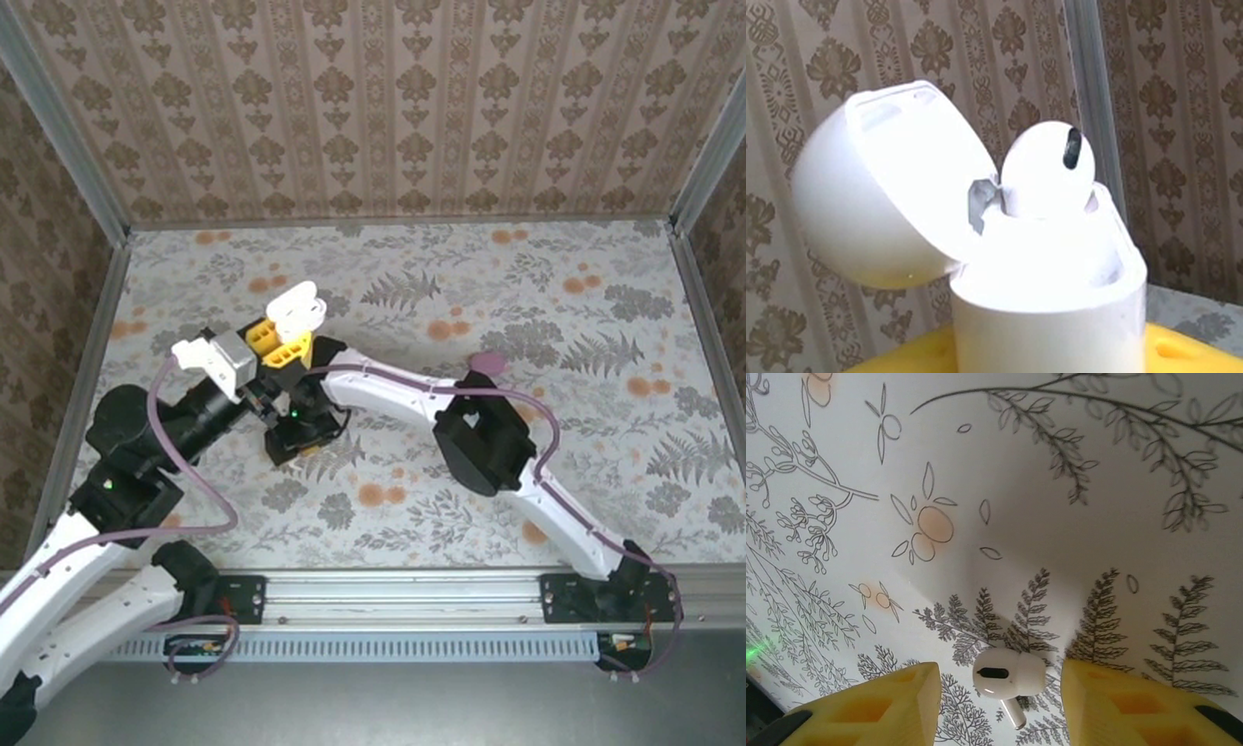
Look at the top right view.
Compute the up-down displacement of the white egg-shaped lid-up case at pixel (1043, 335) from the gripper's pointing axis in the tool frame. Don't use digits.

up: three centimetres

